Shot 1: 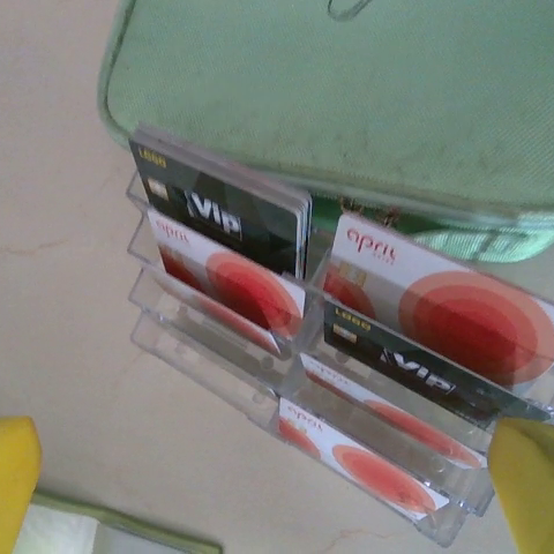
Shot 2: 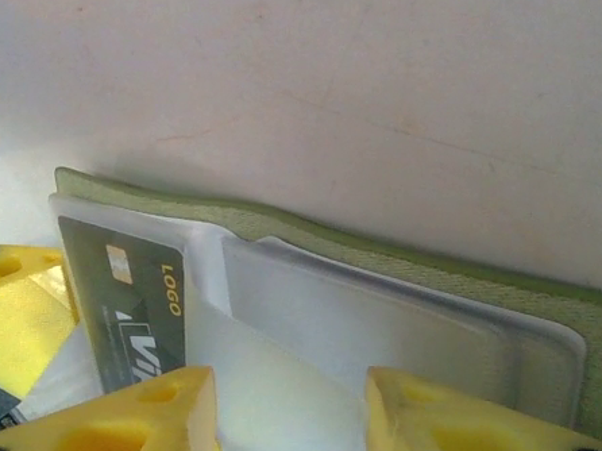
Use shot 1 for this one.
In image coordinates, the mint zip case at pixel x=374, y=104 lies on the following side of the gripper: right.
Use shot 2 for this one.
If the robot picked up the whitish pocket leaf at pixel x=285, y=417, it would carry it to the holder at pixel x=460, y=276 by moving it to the right in the frame.
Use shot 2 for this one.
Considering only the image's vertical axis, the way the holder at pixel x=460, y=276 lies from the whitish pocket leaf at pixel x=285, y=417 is up.
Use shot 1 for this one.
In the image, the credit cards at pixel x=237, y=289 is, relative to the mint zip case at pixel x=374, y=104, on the left.
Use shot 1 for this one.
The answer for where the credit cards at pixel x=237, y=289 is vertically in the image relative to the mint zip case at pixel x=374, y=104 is down.
